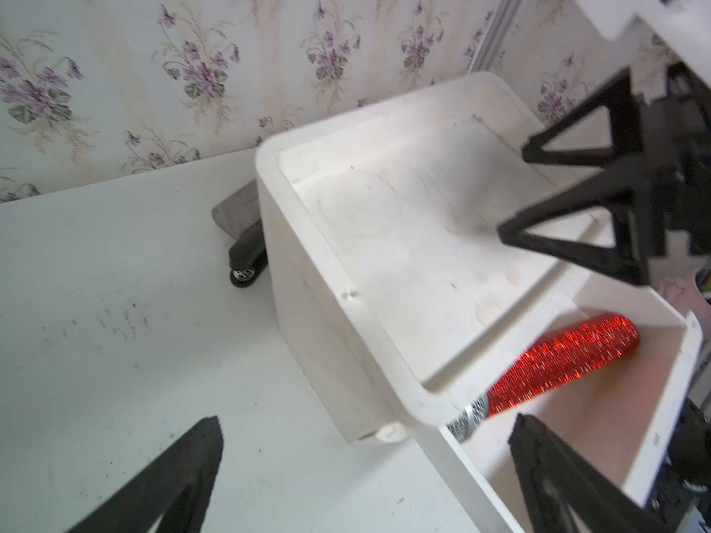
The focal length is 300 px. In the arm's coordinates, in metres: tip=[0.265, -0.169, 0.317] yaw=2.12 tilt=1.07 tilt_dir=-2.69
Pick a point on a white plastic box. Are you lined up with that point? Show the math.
White plastic box: at (413, 306)
Spot straight below the gripper: (325, 465)
Error right in the picture ≈ 0.042 m
Error up in the picture ≈ 0.078 m
Picture right, in the arm's axes = (cos(yaw), sin(yaw)) = (cos(2.12), sin(2.12)) = (-0.522, 0.853)
Picture up, in the arm's axes = (-sin(yaw), cos(yaw)) = (-0.853, -0.522)
Move = error right · picture right + error up · picture up = 0.042 · (-0.522, 0.853) + 0.078 · (-0.853, -0.522) = (-0.088, -0.005) m
Target = tip + move = (0.265, -0.169) + (-0.088, -0.005) = (0.177, -0.174) m
Length of the move = √((-0.088)² + (-0.005)²) = 0.088 m
Lined up (within 0.02 m)? 0.088 ≥ 0.02, so no
